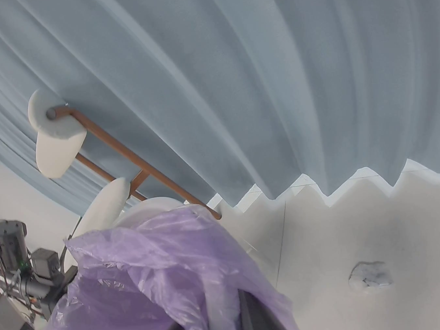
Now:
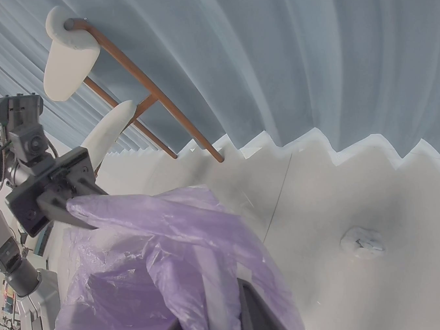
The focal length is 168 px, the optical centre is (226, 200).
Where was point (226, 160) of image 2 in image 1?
[223, 217]
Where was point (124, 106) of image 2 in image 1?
[117, 186]
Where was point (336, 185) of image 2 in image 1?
[333, 225]
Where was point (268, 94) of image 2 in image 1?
[252, 156]
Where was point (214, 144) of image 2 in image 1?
[209, 204]
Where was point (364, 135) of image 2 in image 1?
[352, 171]
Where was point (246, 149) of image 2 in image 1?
[240, 205]
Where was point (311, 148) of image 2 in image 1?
[303, 194]
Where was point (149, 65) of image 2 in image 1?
[135, 140]
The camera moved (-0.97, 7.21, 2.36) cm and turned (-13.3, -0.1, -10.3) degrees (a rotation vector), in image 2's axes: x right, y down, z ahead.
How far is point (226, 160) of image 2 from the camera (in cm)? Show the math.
Same point in image 1: (223, 217)
Lens distortion: small
Without the rotation = (223, 217) rotated by (13.3, 0.1, 10.3) degrees = (224, 177)
Disparity in y = 177 - 160 = 17 px
Pixels from centre = 177 - 200 = -23 px
Depth = (focal length * move down - pixels from centre * move ahead) / disparity = (168 * 7.21 - (-23) * 2.36) / 17 = (1211.28 - (-54.28)) / 17 = 1265.56 / 17 = 74.4 cm
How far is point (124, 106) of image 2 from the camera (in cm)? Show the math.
Same point in image 1: (117, 186)
Lens distortion: too large to triangulate
Depth ~ 41.3 cm
